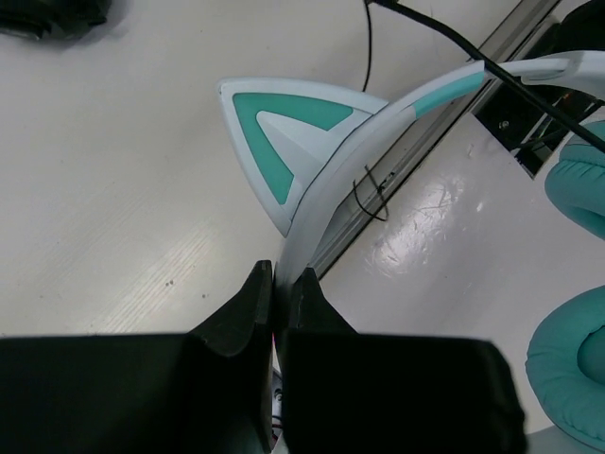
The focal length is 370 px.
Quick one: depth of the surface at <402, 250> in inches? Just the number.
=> 18
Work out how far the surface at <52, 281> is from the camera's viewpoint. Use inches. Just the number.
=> 16
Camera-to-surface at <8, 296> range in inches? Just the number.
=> 15
